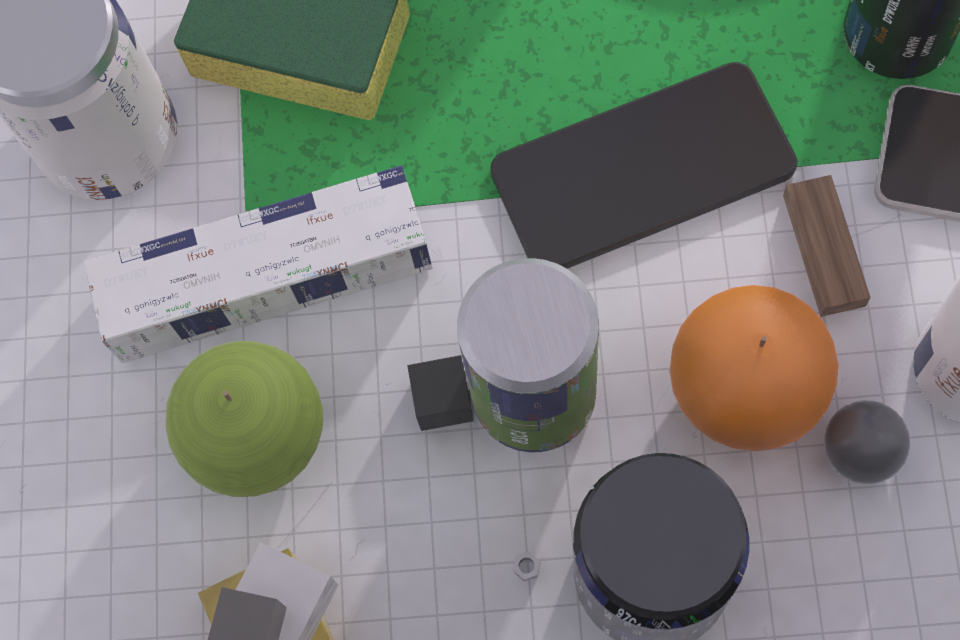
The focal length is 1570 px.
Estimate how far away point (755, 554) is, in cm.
80.7
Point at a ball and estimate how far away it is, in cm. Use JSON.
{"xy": [867, 442], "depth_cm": 78.0}
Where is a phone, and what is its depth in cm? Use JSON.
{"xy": [643, 166], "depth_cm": 87.0}
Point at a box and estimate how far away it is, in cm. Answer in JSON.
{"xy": [257, 265], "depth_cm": 83.0}
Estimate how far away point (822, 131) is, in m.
0.879
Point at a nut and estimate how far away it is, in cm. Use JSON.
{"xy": [523, 558], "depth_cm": 80.8}
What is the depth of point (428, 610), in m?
0.808
